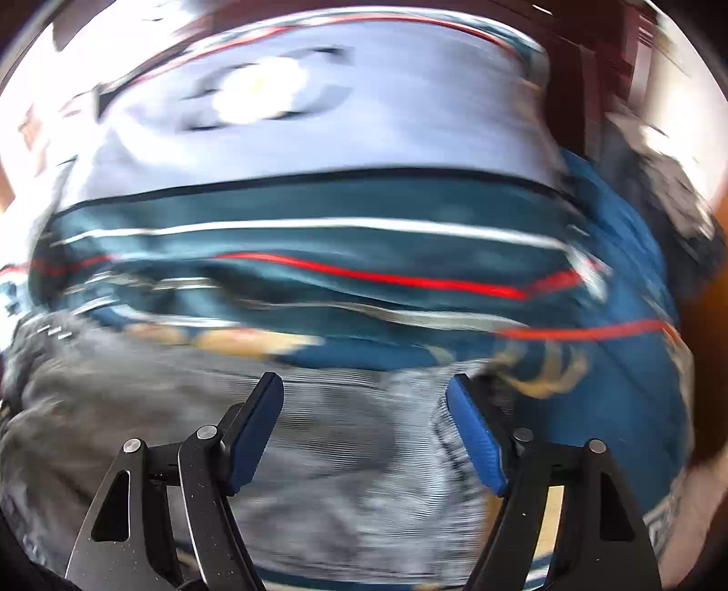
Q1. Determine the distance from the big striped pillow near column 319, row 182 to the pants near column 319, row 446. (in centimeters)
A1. ~18.2 cm.

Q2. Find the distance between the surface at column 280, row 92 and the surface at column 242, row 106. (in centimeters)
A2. ~4.0 cm.

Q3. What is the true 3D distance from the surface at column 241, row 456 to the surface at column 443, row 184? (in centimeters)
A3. ~18.9 cm.

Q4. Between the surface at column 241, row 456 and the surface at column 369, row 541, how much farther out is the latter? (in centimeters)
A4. ~5.3 cm.

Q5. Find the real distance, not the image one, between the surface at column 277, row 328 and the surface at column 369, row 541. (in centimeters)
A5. ~16.1 cm.

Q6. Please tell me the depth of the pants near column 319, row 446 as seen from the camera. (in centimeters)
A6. ~15.7 cm.

